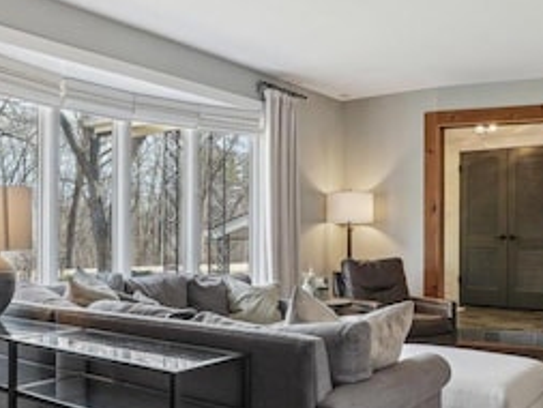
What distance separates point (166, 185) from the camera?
16.9ft

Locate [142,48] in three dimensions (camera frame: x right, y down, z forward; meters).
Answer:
(-0.89, -1.07, 4.56)

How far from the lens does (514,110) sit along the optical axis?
6158 mm

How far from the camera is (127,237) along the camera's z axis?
15.4ft

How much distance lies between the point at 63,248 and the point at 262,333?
99.4 inches

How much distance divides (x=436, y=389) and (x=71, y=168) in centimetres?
283

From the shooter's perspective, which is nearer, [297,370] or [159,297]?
[297,370]

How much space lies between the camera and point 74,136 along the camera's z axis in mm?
4411

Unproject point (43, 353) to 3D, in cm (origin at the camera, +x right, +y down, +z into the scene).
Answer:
(-96, 63, 272)

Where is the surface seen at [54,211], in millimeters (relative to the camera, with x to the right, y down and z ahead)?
(-1382, 50, 4135)

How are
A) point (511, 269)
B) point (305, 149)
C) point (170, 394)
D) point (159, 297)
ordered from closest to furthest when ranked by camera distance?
point (170, 394) → point (159, 297) → point (305, 149) → point (511, 269)

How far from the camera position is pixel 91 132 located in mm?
4559

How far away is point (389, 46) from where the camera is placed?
5009mm

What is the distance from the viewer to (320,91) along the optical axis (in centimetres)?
657

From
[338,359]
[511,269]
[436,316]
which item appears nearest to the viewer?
[338,359]

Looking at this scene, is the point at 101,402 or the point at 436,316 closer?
the point at 101,402

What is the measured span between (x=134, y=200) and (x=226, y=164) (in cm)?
113

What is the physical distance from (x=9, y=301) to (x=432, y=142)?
4.69 metres

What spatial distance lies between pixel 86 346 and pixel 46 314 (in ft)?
1.87

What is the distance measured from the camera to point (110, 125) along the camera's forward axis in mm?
4693

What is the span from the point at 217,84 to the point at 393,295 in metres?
2.35

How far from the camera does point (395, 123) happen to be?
22.0ft

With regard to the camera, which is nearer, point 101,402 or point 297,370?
point 297,370
